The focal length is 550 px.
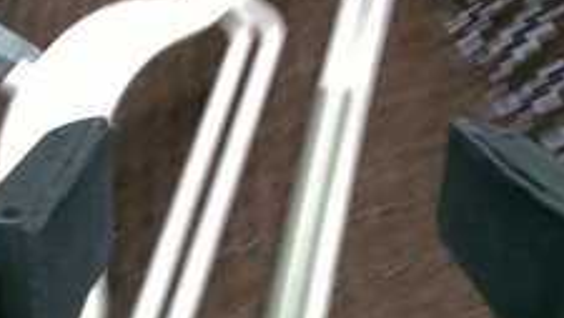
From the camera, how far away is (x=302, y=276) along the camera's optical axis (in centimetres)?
23.1

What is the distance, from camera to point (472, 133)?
94 millimetres

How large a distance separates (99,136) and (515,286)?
0.224 ft

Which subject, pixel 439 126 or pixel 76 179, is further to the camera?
pixel 439 126

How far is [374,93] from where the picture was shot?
277 millimetres

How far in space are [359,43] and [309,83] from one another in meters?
0.037

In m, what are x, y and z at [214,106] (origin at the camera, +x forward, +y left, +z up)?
(0.263, 0.033, 0.026)

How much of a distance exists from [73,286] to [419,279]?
0.183 meters

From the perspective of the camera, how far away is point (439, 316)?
0.755 feet

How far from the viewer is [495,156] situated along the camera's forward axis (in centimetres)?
8.9

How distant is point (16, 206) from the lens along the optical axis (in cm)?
6.7

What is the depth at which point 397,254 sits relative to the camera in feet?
0.788

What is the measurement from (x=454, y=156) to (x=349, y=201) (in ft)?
0.497

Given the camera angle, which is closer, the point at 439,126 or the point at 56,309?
the point at 56,309

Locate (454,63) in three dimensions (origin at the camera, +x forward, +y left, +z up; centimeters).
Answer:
(29.1, -8.9, 5.0)

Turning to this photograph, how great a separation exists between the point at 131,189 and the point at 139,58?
0.244 feet

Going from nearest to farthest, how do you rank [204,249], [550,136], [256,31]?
1. [204,249]
2. [550,136]
3. [256,31]

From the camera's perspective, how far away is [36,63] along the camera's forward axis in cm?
16.5

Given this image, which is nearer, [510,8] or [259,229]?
[259,229]

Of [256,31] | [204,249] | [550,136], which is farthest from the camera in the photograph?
[256,31]

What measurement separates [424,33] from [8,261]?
0.885 ft

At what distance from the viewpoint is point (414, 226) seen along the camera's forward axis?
247 mm

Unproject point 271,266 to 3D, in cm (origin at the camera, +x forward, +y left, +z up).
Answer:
(23.2, 0.5, -4.5)
